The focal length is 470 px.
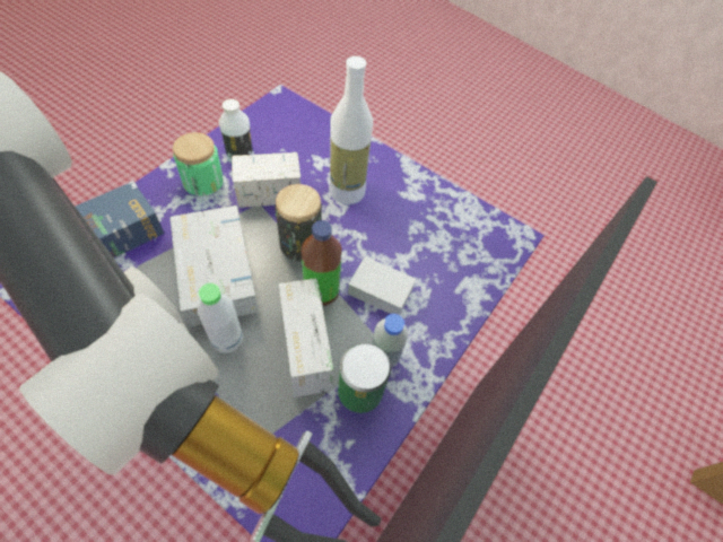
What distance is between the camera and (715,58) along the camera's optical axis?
7.307 feet

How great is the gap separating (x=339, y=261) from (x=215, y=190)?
369mm

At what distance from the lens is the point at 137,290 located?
63.9cm

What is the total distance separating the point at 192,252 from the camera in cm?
82.6

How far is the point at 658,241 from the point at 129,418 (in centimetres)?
224.1

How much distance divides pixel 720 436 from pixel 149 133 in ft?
8.39

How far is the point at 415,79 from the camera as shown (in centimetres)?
255.2

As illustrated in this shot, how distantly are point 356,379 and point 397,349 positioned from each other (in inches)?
3.78

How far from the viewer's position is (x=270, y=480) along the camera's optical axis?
1.416ft

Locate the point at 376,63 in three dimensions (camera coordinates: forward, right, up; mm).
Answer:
(2605, 84, 1141)

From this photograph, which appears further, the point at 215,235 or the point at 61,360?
the point at 215,235

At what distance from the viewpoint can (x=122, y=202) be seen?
87.1cm

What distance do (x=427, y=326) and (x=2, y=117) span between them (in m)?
0.66

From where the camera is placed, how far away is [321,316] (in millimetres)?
740

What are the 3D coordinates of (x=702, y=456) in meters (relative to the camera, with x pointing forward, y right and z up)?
(1.555, 1.120, -0.611)

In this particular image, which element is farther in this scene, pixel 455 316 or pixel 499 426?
pixel 455 316

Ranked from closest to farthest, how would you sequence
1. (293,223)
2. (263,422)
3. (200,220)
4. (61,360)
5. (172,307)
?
(61,360), (172,307), (263,422), (293,223), (200,220)

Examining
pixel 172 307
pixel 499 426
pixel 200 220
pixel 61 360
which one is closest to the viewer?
pixel 61 360

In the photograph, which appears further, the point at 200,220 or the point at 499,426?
the point at 200,220

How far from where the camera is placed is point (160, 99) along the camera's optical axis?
231.1 cm

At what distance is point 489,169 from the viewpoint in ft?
7.27

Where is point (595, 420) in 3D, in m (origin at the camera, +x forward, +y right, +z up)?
(1.595, 0.790, -0.505)

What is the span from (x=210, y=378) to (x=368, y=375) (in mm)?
279
